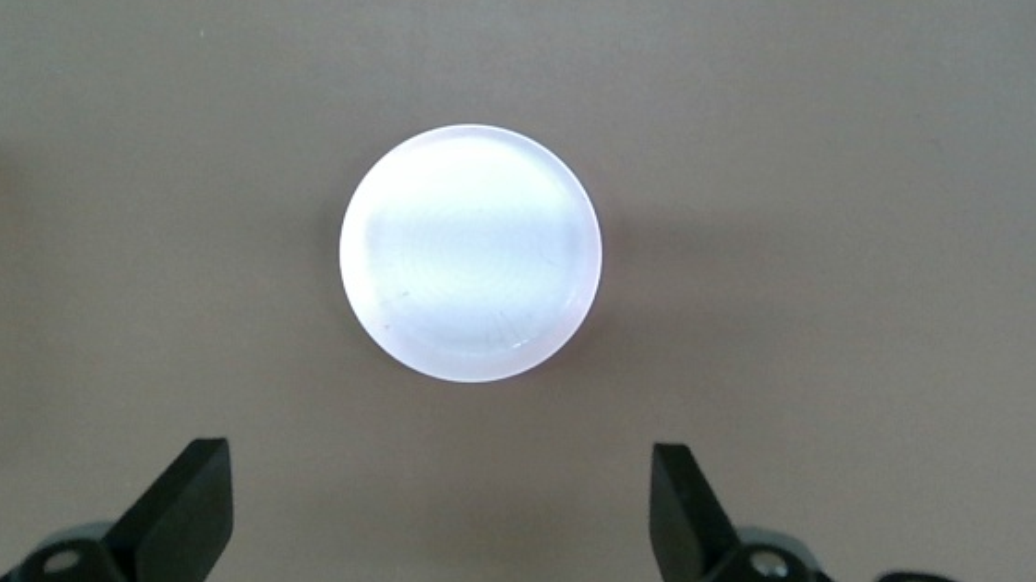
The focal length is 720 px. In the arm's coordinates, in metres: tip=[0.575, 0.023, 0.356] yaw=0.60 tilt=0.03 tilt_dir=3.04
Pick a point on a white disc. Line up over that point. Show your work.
White disc: pixel (468, 239)
Where the gripper would land: (487, 236)
Error right in the picture ~ -0.014 m
Error up in the picture ~ -0.001 m
Picture right, in the arm's axes = (cos(yaw), sin(yaw)) = (cos(0.60), sin(0.60)) = (0.825, 0.565)
Picture up, in the arm's axes = (-sin(yaw), cos(yaw)) = (-0.565, 0.825)
Move = error right * picture right + error up * picture up = -0.014 * (0.825, 0.565) + (-0.001) * (-0.565, 0.825) = (-0.011, -0.009) m
Goal = tip + move = (0.575, 0.023) + (-0.011, -0.009) = (0.564, 0.014) m
Distance to move = sqrt((-0.011)**2 + (-0.009)**2) = 0.014 m
Lined up to begin with (within 0.02 m)? 0.014 < 0.02, so yes
